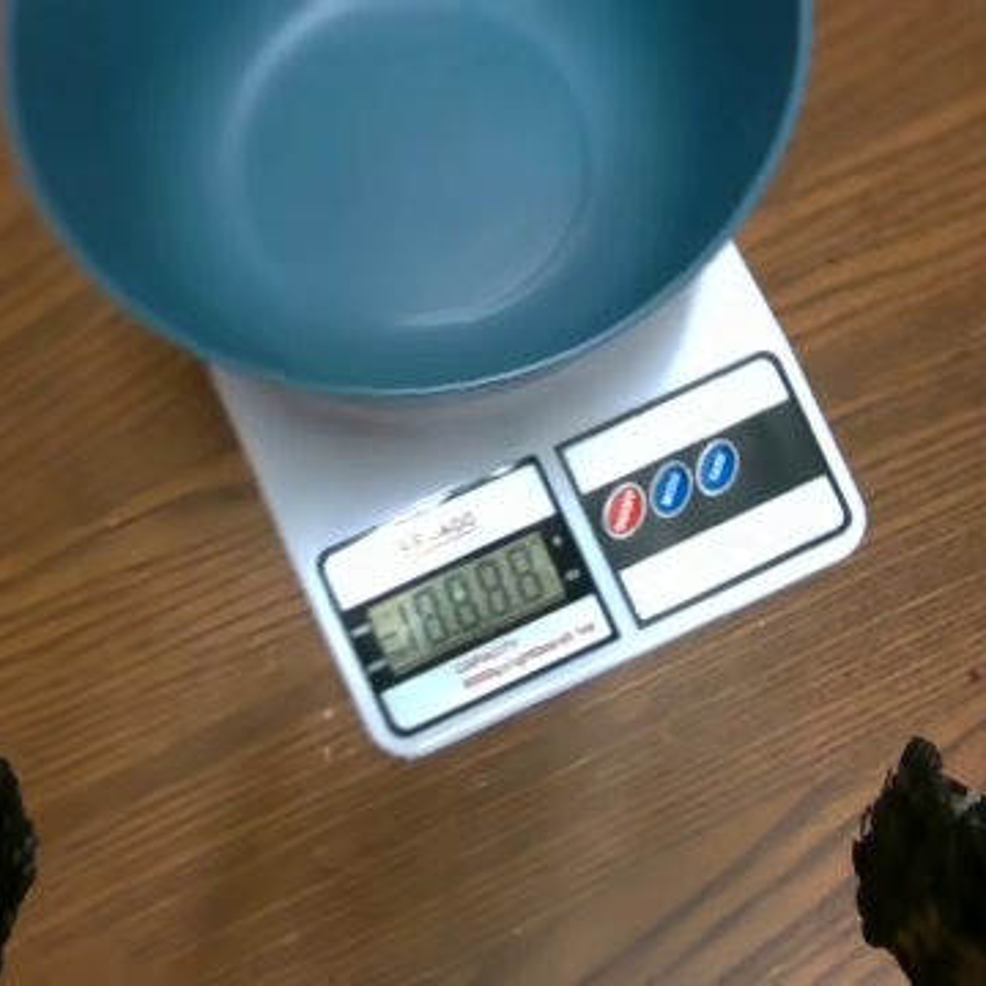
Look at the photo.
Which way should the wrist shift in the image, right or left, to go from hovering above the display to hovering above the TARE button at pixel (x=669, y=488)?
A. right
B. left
A
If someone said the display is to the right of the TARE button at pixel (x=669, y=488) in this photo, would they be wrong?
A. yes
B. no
A
